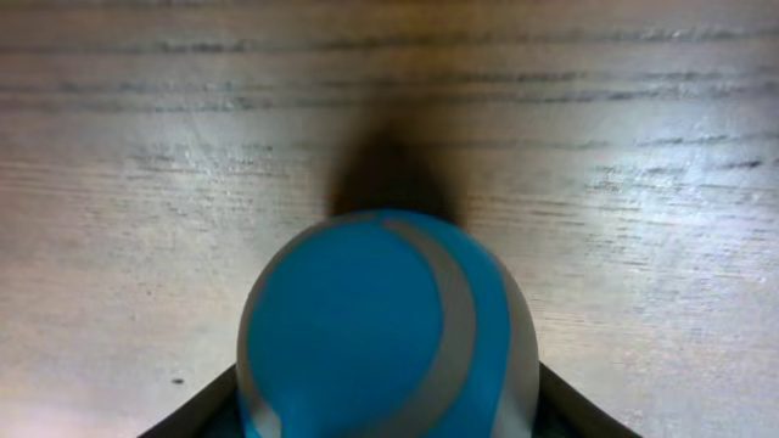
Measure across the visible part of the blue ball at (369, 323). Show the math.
Physical size ≈ 5.4 cm
Edge pixels: (241, 324), (531, 323)
Size in the image = sqrt((531 - 241)^2 + (324 - 323)^2) = 290 px
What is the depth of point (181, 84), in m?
0.076
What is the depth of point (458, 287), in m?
0.070
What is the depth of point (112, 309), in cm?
14.4
